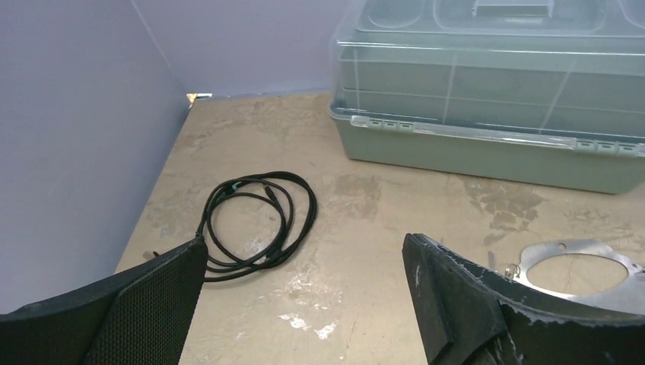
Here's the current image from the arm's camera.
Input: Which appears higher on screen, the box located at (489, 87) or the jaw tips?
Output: The box located at (489, 87).
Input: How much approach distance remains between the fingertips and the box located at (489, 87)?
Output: Approximately 24.2 centimetres.
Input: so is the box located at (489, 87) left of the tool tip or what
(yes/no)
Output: No.
